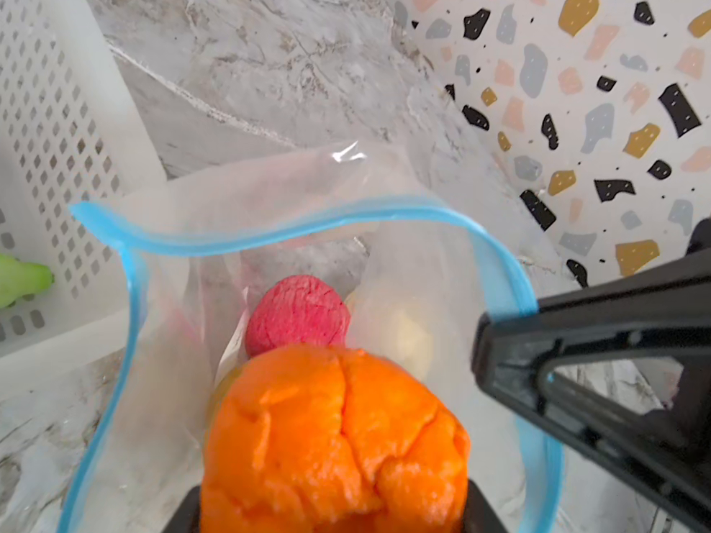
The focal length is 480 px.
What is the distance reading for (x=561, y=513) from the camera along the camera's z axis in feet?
1.427

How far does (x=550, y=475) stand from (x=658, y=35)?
1.896ft

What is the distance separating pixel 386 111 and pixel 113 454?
0.409 meters

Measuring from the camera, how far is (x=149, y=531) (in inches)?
10.14

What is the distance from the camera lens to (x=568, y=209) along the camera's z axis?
66.6 centimetres

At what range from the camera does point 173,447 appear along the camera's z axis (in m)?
0.281

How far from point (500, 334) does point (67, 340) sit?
0.155 metres

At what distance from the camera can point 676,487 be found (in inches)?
4.73

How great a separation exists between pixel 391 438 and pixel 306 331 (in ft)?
0.679

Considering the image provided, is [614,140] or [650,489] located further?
[614,140]

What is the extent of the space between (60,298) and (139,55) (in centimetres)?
20.5

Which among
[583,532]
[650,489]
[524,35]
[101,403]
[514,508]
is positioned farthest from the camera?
[524,35]

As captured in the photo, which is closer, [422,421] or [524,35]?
[422,421]

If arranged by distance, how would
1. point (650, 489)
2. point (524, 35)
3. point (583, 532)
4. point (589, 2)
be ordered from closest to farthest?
point (650, 489)
point (583, 532)
point (589, 2)
point (524, 35)

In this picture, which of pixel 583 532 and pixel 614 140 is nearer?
pixel 583 532

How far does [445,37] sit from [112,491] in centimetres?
64.7

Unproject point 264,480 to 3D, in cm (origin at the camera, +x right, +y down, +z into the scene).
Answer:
(-1.4, 3.0, 7.5)

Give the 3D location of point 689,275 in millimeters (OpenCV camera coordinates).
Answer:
(79, 2, 122)

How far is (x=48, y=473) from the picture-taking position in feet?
0.794

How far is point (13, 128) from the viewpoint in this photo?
0.271 m

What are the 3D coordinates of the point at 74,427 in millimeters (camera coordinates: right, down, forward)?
(-151, 80, 256)

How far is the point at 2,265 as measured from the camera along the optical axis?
0.779 ft

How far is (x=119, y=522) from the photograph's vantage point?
0.251 meters
